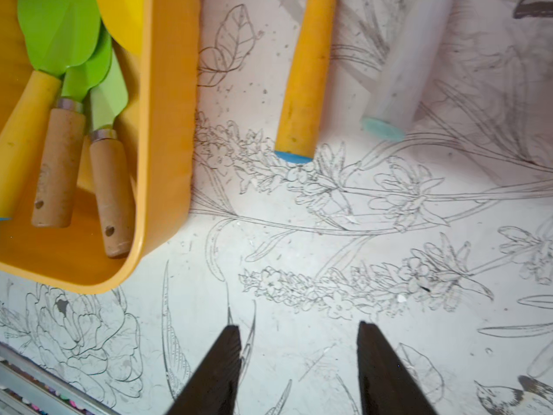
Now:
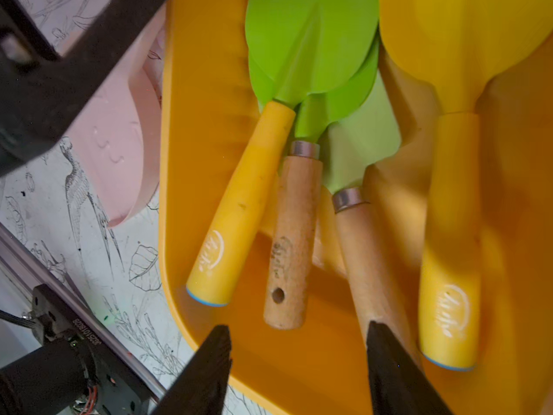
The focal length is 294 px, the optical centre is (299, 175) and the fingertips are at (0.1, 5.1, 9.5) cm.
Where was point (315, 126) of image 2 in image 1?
[77, 89]
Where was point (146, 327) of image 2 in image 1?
out of view
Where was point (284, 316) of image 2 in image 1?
[43, 217]
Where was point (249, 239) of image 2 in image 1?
[21, 170]
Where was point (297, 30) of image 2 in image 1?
[59, 21]
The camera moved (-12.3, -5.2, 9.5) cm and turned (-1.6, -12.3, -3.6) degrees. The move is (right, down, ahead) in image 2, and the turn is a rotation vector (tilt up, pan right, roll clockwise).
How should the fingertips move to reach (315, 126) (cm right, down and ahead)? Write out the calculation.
In image 1: (77, 89)
Lens distortion: small
Corrected for the turn = (77, 89) rotated by (1.6, 12.3, 3.6) degrees = (167, 81)
Disparity in x = 167 - 315 = -148 px
Pixels from centre = 167 - 299 = -132 px
Depth = (focal length * move right - pixels from centre * move ahead) / disparity = (294 * (-12.3) - (-132) * 9.5) / (-148) = (-3616.2 - (-1254)) / (-148) = -2362.2 / (-148) = 16.0 cm
Right of the camera ~ 0.9 cm
Down from the camera ~ -2.5 cm
From the fingertips = (right, down, depth) - fingertips = (0.9, -2.5, 16.0) - (0.1, 5.1, 9.5) = (0.8, -7.6, 6.5) cm
If I closed now, would that point be between the fingertips? no
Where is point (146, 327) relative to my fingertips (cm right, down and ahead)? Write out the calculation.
In image 1: out of view, so can't triangulate
Depth ~ 27.7 cm
Right of the camera ~ -14.5 cm
Down from the camera ~ 13.4 cm
From the fingertips = (right, down, depth) - fingertips = (-14.5, 13.4, 27.7) - (0.1, 5.1, 9.5) = (-14.6, 8.3, 18.2) cm
If I closed now, would that point be between the fingertips? no
